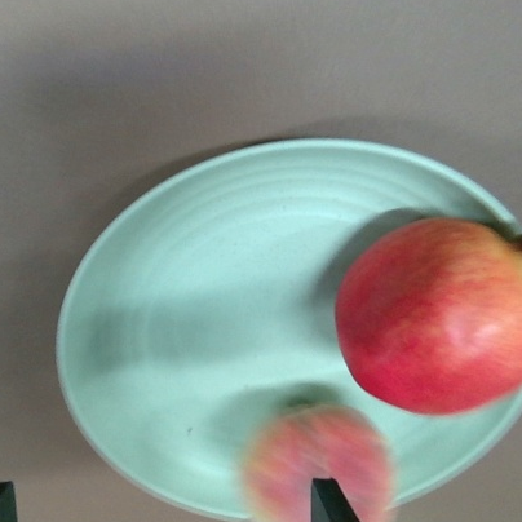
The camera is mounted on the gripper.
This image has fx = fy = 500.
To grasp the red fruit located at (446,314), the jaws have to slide right.
